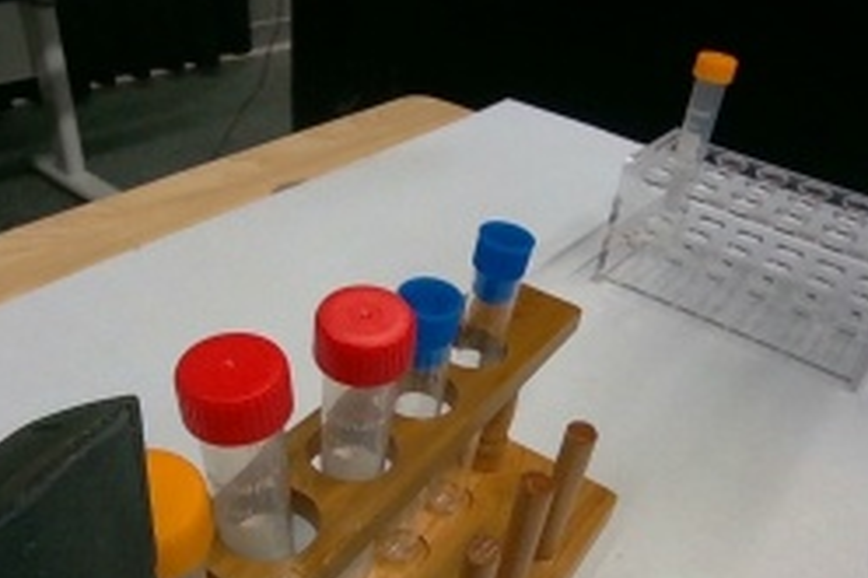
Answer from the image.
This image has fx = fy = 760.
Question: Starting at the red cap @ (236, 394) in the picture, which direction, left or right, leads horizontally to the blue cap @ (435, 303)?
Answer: right

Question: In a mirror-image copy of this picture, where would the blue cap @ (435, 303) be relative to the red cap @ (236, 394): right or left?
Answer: left

